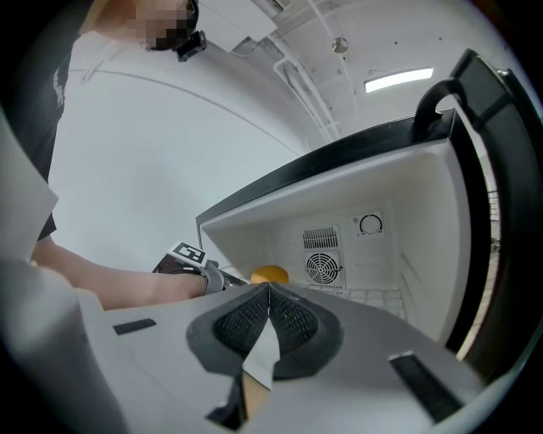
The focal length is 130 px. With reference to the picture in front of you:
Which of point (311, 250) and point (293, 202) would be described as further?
point (311, 250)

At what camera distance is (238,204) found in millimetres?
153

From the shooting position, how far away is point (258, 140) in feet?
3.167

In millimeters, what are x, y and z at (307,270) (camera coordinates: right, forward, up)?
(91, 303, -135)

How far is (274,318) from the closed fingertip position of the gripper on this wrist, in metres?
0.038

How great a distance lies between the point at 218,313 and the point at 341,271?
27.5 cm

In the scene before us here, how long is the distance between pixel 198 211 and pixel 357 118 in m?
3.513

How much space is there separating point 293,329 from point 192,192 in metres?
0.610

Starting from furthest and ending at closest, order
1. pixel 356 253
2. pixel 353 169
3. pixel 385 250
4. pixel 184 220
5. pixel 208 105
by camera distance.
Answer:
pixel 208 105 → pixel 184 220 → pixel 356 253 → pixel 385 250 → pixel 353 169

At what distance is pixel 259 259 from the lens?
0.354 meters

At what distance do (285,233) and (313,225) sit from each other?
8.7 cm

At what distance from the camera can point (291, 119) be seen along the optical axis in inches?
65.24

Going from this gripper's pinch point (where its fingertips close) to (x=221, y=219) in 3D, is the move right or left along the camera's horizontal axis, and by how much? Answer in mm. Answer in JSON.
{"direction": "left", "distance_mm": 72}

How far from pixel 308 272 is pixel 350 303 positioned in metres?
0.251

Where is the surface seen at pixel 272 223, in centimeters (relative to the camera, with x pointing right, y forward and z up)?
(0.3, 38.1, -1.7)

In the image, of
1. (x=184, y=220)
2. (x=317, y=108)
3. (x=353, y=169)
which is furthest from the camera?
(x=317, y=108)

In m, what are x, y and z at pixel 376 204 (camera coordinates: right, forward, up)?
(0.202, 0.206, 0.025)

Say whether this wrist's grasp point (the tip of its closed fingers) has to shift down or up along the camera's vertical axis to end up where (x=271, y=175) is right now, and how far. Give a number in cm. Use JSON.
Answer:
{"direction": "up", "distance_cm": 9.2}

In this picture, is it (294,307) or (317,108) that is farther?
(317,108)

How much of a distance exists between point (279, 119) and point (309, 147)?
87.1 cm

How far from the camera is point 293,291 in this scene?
92 millimetres

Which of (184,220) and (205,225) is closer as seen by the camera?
(205,225)

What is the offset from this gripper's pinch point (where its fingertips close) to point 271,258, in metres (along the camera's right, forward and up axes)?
(0.005, 0.278, -0.075)

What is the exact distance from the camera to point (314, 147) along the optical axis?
2.245 meters

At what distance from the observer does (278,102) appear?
1.467 metres

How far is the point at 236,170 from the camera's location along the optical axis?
0.739 m

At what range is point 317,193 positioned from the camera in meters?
0.105
